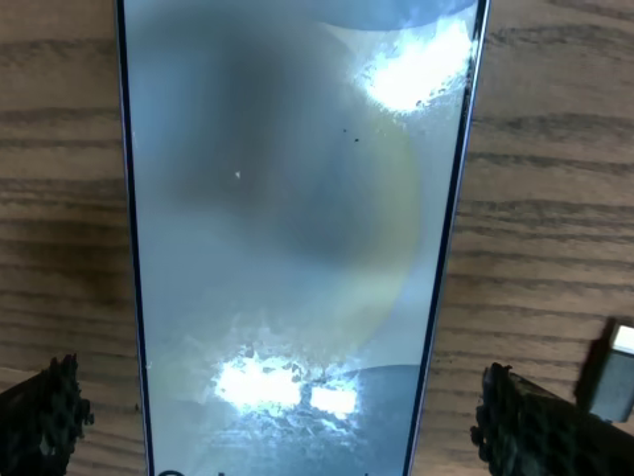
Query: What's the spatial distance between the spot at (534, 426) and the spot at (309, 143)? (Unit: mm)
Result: The segment joining the spot at (534, 426) and the spot at (309, 143) has a length of 72mm.
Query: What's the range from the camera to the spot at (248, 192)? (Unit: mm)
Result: The range from the camera to the spot at (248, 192) is 99mm.
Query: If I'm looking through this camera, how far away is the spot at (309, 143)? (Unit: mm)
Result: Along the camera's viewing axis, the spot at (309, 143) is 96mm out.
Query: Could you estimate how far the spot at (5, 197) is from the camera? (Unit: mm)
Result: Looking through the camera, the spot at (5, 197) is about 102mm away.
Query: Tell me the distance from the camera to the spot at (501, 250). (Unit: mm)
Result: The distance from the camera to the spot at (501, 250) is 115mm.
